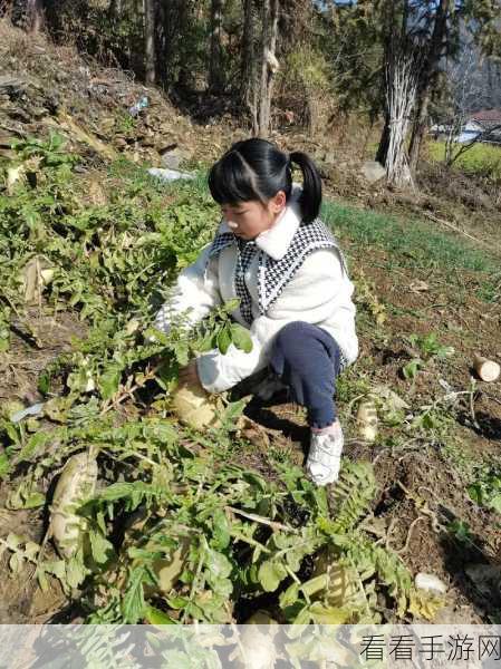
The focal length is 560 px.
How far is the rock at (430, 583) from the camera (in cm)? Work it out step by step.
Endpoints: (414, 580), (446, 587)
Actual size ≈ 9.6 cm
Apparent size = √((446 - 414)² + (587 - 580)²) = 33 px
Depth = focal length · actual size / apparent size = 560 · 9.6 / 33 = 162.9 cm
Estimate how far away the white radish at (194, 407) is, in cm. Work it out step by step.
Endpoints: (172, 407), (217, 407)
Actual size ≈ 15.7 cm
Apparent size = 217 - 172 = 45 px
Depth = focal length · actual size / apparent size = 560 · 15.7 / 45 = 195.4 cm
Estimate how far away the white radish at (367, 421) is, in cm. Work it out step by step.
Endpoints: (367, 400), (367, 441)
Actual size ≈ 16.5 cm
Apparent size = 441 - 400 = 41 px
Depth = focal length · actual size / apparent size = 560 · 16.5 / 41 = 225.4 cm
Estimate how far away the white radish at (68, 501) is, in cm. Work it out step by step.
Endpoints: (91, 447), (58, 553)
Actual size ≈ 31.3 cm
Apparent size = √((91 - 58)² + (553 - 447)²) = 111 px
Depth = focal length · actual size / apparent size = 560 · 31.3 / 111 = 157.9 cm
